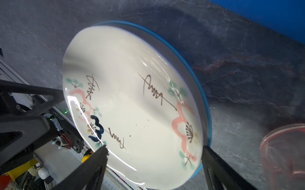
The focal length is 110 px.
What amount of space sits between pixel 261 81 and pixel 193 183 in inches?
6.62

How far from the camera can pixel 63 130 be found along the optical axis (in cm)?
29.1

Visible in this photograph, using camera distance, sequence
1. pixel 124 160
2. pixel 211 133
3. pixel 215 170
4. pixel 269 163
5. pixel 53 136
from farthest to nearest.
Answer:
pixel 53 136 > pixel 124 160 > pixel 269 163 > pixel 211 133 > pixel 215 170

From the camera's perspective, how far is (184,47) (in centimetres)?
11.5

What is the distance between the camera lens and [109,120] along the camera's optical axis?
0.160m

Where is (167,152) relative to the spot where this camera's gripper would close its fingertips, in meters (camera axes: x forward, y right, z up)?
(0.028, 0.016, -0.015)

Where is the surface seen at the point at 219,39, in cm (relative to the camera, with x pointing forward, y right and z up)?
(10.1, 6.2, 4.6)

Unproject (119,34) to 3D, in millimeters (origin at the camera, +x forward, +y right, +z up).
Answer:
(91, -30, 46)

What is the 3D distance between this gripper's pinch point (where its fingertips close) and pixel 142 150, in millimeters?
59

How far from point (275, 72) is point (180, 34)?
90 mm

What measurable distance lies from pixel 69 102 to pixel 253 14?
0.789 ft

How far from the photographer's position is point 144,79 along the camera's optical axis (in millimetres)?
107

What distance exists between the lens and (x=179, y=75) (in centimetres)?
8.1

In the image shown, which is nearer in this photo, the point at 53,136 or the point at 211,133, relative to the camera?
the point at 211,133

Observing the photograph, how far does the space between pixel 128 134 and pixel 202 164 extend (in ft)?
0.313

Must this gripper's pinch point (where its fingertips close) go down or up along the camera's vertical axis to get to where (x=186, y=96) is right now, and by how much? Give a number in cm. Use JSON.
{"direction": "up", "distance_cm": 4.7}

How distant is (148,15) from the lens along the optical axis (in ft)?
0.393

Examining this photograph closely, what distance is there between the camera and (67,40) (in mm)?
186

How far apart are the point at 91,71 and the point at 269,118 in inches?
7.99

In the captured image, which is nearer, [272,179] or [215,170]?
[215,170]

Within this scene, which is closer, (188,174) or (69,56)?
(188,174)

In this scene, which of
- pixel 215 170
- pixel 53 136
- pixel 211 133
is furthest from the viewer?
pixel 53 136

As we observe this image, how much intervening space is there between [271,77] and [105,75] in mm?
167

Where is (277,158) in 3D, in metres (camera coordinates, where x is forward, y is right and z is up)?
(0.111, 0.128, -0.066)

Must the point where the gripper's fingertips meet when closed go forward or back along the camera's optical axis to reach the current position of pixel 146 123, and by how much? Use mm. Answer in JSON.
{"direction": "forward", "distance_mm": 35}

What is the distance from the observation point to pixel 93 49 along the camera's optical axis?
0.115m

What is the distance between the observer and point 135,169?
15.8 centimetres
